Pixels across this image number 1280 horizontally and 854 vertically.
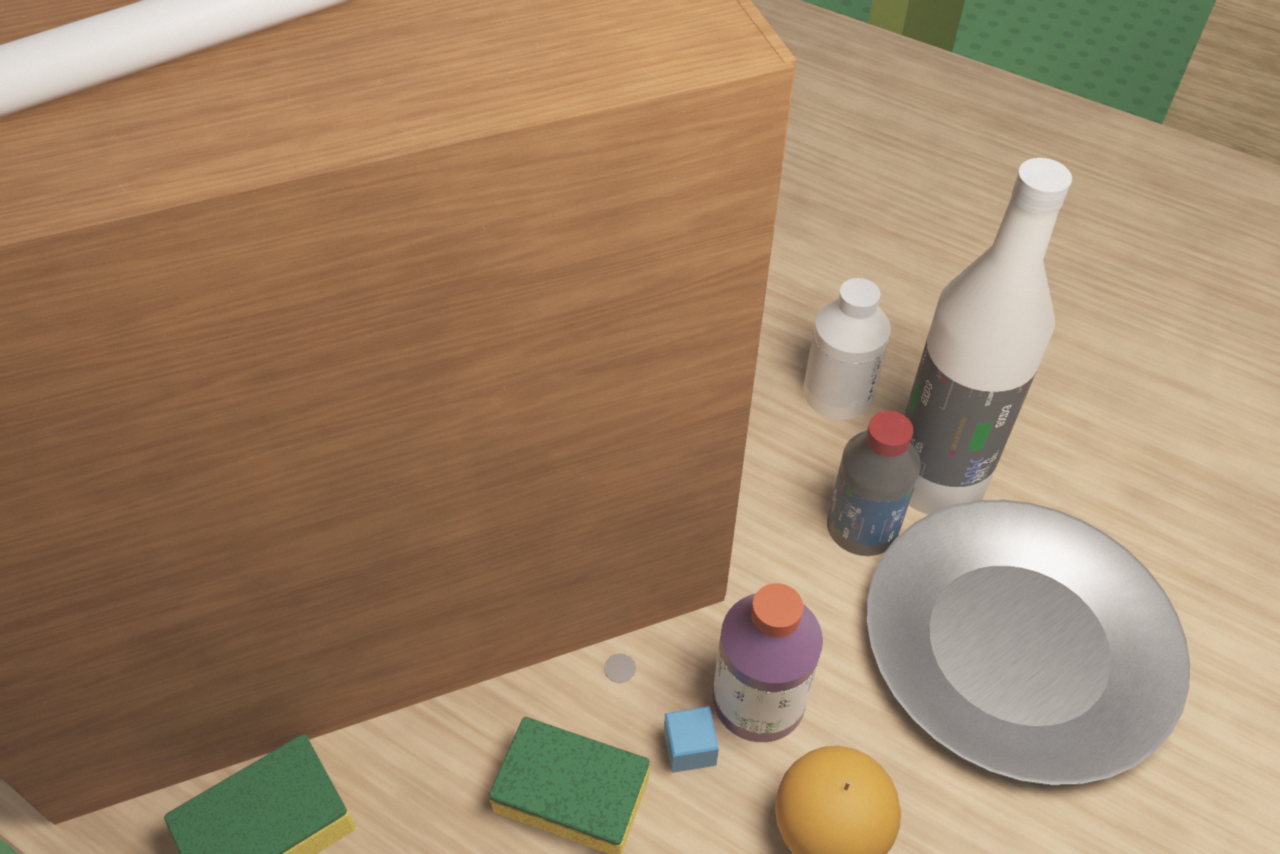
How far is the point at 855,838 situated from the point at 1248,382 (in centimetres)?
55.9

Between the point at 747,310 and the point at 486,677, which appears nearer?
the point at 747,310

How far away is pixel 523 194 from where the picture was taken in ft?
1.61

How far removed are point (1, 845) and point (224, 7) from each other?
158.1 cm

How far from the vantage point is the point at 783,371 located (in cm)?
98.3

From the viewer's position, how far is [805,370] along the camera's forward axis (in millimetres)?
984

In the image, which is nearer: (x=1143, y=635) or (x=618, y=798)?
(x=618, y=798)

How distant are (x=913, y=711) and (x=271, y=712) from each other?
0.41 m

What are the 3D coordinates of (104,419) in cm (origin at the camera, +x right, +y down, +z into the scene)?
(-23.0, -0.3, 50.2)

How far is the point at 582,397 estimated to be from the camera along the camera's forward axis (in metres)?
0.61

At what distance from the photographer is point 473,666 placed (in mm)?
785

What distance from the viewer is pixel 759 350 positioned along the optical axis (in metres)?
1.00

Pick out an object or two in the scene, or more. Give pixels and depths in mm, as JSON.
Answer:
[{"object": "coin", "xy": [620, 668], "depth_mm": 811}, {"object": "cube", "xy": [691, 739], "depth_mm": 750}]

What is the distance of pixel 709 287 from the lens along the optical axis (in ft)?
1.90

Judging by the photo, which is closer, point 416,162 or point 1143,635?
point 416,162

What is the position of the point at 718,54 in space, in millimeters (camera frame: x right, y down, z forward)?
(33, -158, 498)

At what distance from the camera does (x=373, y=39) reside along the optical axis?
0.50m

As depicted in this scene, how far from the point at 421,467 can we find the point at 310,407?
8.0 cm
